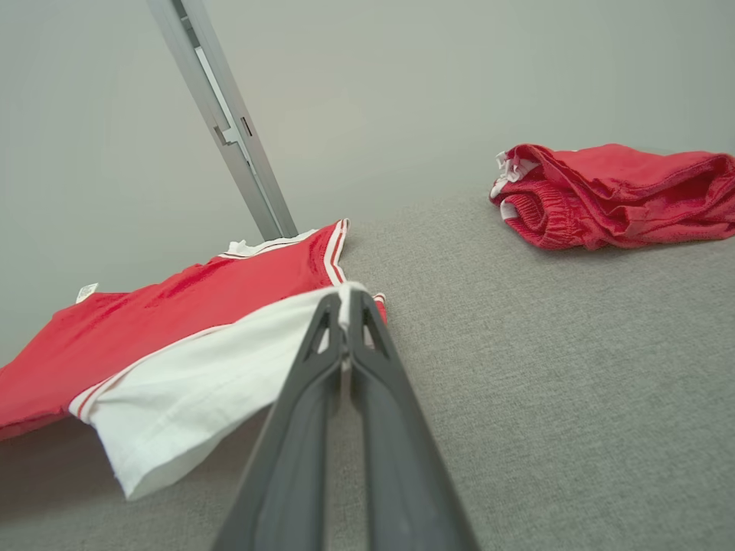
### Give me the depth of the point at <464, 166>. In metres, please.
Approximately 0.756 metres.

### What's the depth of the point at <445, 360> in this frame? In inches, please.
Its depth is about 9.6 inches.

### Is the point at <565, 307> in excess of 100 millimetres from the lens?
yes

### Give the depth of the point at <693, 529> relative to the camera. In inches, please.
I'd estimate 6.0 inches.

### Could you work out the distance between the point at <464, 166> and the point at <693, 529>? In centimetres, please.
68.3 centimetres

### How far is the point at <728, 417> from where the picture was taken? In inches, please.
The point at <728, 417> sits about 7.1 inches away.

